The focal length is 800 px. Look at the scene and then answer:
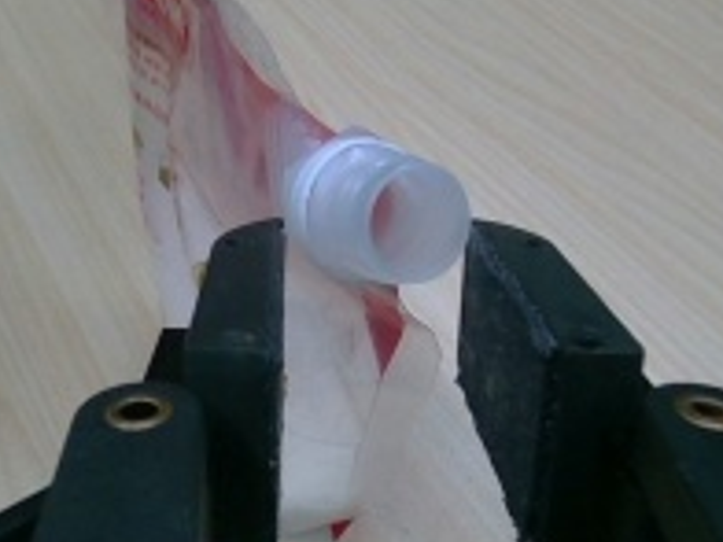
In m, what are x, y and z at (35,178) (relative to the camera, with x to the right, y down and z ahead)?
(-0.153, -0.043, 0.364)

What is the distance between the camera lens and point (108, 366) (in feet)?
1.009

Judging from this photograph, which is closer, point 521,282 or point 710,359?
point 521,282

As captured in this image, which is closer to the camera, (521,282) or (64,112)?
(521,282)

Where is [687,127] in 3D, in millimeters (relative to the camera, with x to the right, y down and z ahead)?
(160, -71, 404)

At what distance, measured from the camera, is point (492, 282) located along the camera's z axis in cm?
9.1

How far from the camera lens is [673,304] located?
341mm

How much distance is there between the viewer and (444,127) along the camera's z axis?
396 millimetres

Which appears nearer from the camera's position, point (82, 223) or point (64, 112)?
point (82, 223)

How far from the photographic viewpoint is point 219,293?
83 millimetres

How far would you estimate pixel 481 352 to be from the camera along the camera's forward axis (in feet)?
0.315

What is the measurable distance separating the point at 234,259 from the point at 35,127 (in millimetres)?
334

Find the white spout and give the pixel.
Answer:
(381, 212)

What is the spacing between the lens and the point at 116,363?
1.014ft

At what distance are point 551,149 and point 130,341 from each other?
21.5 centimetres

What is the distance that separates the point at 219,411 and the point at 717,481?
0.133 ft

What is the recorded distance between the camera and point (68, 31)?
1.403ft

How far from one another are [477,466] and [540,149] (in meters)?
0.167
